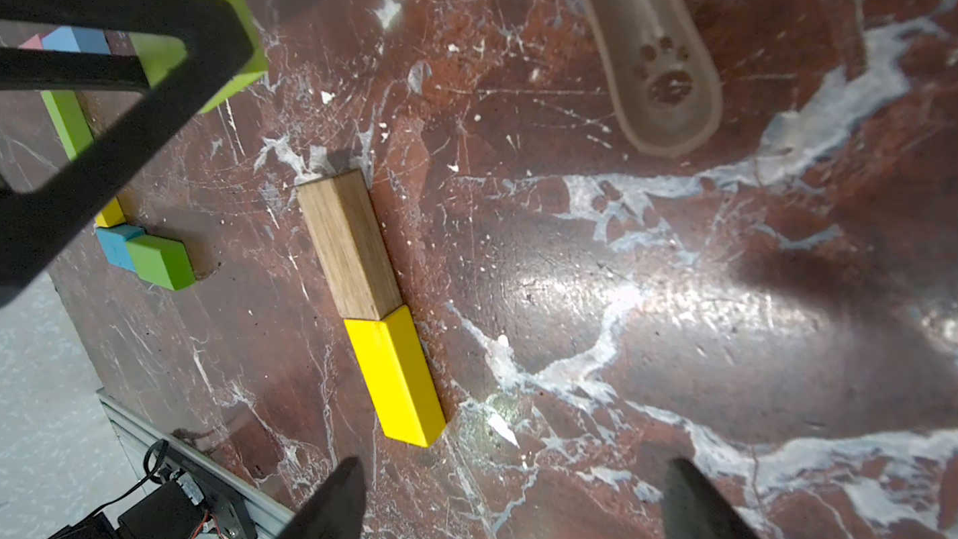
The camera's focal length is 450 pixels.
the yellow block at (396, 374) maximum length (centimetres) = 6
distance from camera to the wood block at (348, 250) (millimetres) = 189
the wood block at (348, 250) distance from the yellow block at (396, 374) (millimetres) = 56
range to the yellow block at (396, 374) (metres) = 0.20
